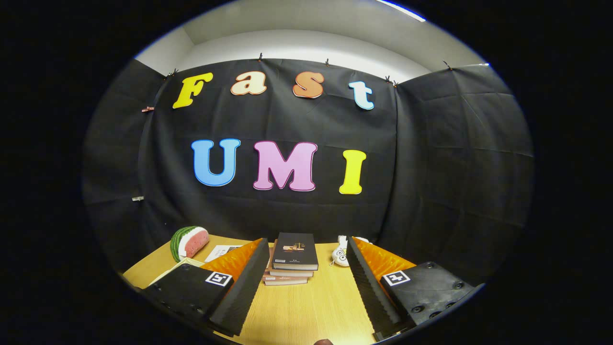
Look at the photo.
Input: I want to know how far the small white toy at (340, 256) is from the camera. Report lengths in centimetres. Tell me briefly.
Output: Looks like 58.0 centimeters.
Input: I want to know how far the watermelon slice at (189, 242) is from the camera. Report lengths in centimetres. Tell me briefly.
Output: Looks like 48.2 centimeters.
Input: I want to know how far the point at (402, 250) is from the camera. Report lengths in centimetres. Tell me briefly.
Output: Looks like 87.0 centimeters.
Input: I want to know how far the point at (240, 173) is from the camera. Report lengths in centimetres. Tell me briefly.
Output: Looks like 82.2 centimeters.
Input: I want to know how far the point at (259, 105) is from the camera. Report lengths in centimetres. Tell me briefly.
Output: Looks like 80.5 centimeters.
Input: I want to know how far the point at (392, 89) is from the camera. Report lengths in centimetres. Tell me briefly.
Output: Looks like 98.1 centimeters.
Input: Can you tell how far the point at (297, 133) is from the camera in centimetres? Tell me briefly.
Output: Maybe 86.0 centimeters.
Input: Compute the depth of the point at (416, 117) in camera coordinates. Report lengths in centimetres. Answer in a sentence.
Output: It's 88.6 centimeters away.
